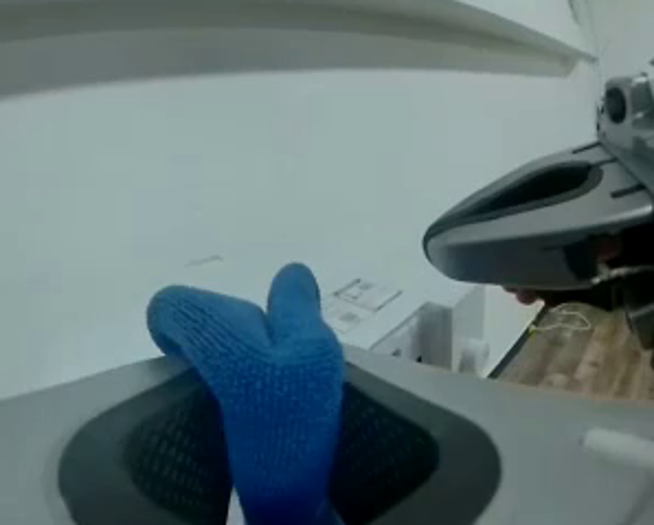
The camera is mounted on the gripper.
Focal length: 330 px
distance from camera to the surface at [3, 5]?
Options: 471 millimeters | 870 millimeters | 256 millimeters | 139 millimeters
256 millimeters
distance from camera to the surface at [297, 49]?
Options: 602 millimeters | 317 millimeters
602 millimeters
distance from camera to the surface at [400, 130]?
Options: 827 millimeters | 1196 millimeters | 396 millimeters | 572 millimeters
827 millimeters
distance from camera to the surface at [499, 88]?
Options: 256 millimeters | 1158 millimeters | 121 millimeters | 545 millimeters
1158 millimeters
